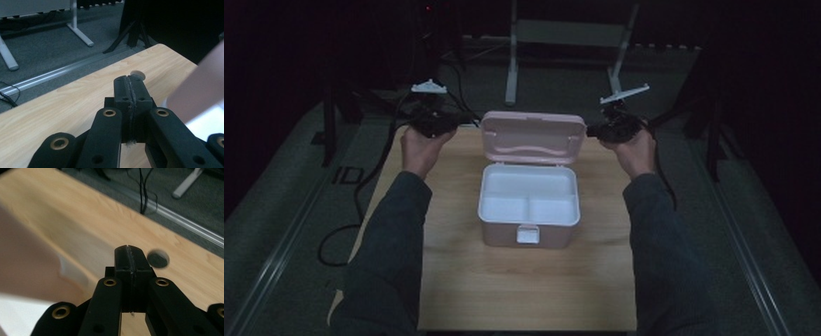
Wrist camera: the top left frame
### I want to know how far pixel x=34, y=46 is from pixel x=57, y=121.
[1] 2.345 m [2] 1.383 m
2

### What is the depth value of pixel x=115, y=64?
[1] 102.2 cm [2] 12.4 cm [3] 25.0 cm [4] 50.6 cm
4

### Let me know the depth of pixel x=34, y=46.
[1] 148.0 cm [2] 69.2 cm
1

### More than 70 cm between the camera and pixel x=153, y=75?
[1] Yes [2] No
2

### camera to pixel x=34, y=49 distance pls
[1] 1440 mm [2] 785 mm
1

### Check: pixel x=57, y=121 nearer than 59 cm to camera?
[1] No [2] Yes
2

